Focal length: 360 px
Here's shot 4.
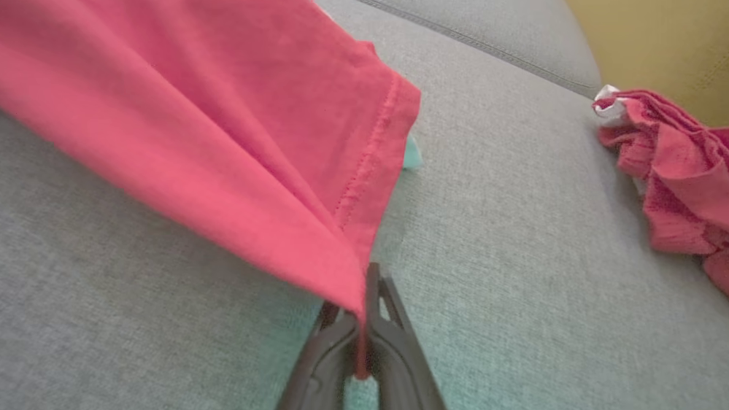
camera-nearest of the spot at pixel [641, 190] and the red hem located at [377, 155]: the red hem located at [377, 155]
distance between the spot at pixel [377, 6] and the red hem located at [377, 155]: 0.433 m
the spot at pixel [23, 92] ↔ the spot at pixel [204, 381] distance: 0.116 m
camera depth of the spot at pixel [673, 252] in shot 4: 0.196 m
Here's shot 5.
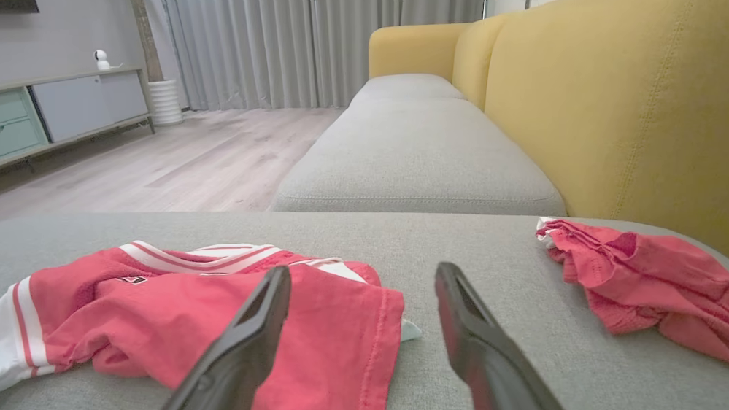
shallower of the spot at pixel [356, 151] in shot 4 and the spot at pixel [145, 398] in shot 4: the spot at pixel [145, 398] in shot 4
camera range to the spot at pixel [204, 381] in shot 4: 0.104 m
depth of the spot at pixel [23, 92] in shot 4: 0.120 m
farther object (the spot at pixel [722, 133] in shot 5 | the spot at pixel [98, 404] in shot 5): the spot at pixel [722, 133] in shot 5
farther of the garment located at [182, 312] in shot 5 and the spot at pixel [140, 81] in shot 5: the spot at pixel [140, 81] in shot 5
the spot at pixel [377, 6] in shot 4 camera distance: 0.513 m
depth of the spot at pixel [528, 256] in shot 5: 0.370 m
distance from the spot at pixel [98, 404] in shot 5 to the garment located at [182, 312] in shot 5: 0.085 m
